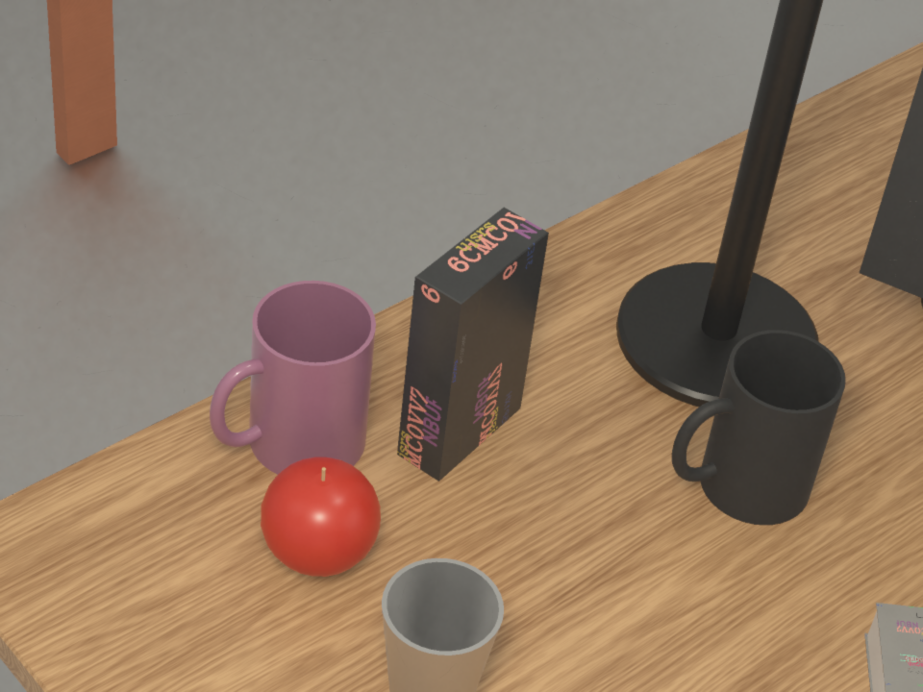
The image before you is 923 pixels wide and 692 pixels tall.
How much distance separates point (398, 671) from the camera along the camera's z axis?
121.2 cm

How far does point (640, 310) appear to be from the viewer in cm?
151.6

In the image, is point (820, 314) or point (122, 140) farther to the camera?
point (122, 140)

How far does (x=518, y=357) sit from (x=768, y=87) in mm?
250

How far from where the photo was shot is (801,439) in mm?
1333

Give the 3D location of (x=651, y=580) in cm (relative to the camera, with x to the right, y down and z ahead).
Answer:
(12.7, 15.6, 134.8)

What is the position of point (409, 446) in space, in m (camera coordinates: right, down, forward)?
(-0.036, 0.069, 1.392)

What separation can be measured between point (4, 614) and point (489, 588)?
31.4 centimetres

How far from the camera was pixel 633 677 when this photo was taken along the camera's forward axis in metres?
1.29

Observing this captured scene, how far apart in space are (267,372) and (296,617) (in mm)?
161

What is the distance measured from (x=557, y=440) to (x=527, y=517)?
77mm

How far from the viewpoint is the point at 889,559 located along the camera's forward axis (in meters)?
1.38

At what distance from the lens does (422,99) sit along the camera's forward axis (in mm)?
3061

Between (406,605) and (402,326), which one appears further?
(402,326)

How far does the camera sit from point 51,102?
2974mm

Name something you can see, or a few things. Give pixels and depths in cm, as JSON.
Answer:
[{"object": "mug", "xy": [303, 391], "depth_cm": 132.1}]

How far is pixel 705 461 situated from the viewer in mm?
1402

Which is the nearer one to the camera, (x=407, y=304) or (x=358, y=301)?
(x=358, y=301)
